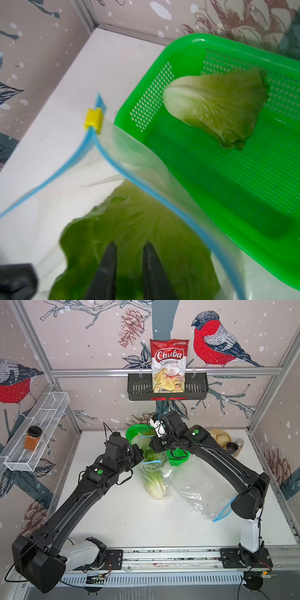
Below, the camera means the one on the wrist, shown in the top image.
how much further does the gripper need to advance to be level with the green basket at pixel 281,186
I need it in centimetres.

19.0 cm or so.

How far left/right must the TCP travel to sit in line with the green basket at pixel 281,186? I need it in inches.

Should be 10.6 in to the right.

